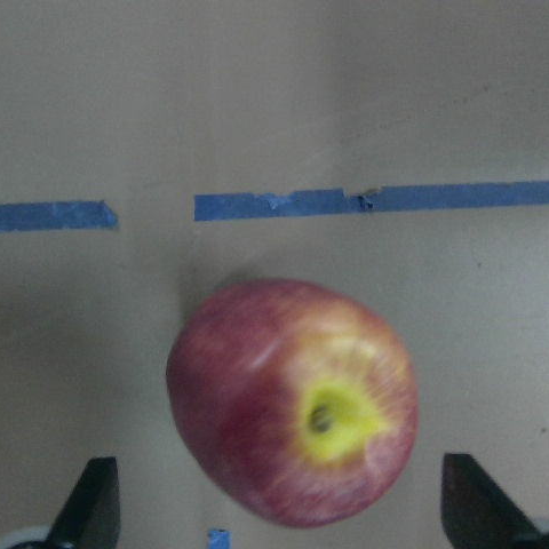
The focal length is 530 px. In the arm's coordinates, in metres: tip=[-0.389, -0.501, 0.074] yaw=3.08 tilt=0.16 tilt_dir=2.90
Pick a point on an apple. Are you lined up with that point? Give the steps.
Apple: pixel (284, 434)
Where the gripper would land: (258, 429)
Offset right in the image ≈ 0.009 m
Offset up in the image ≈ -0.001 m
Image right, in the arm's axes = (cos(yaw), sin(yaw)) = (cos(3.08), sin(3.08)) = (-0.998, 0.062)
Image up, in the arm's axes = (-sin(yaw), cos(yaw)) = (-0.062, -0.998)
Move = offset right × image right + offset up × image up = 0.009 × (-0.998, 0.062) + (-0.001) × (-0.062, -0.998) = (-0.009, 0.002) m
Goal = tip + move = (-0.389, -0.501) + (-0.009, 0.002) = (-0.398, -0.499) m
Length of the move = √((-0.009)² + 0.002²) = 0.009 m
Lined up (within 0.02 m)? 0.009 < 0.02, so yes
